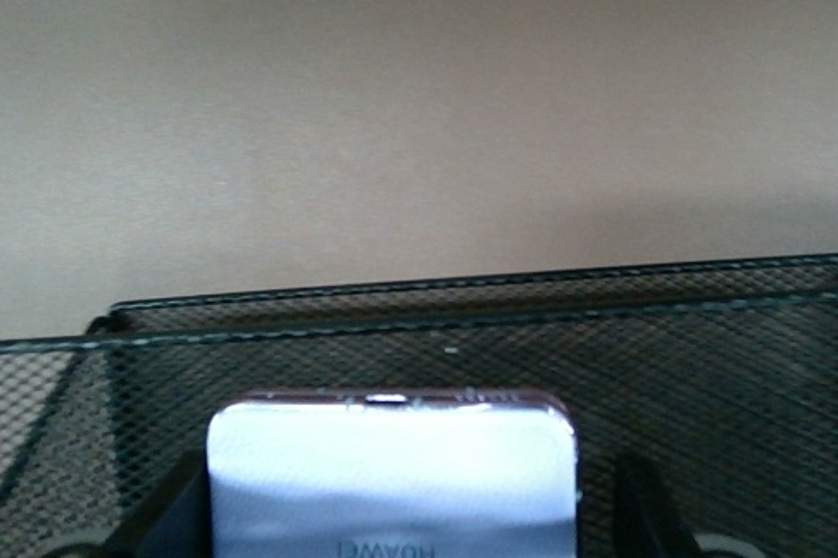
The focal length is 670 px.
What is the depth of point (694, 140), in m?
0.207
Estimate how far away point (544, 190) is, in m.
0.211
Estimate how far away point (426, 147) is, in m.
0.213
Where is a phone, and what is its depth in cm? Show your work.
Location: (383, 514)
Opposite edges: (212, 514), (575, 514)
Size in the image = 575 − 212 = 363 px
True size ≈ 7.2 cm
Depth = focal length × true size / size in the image = 670 × 7.2 / 363 = 13.3 cm
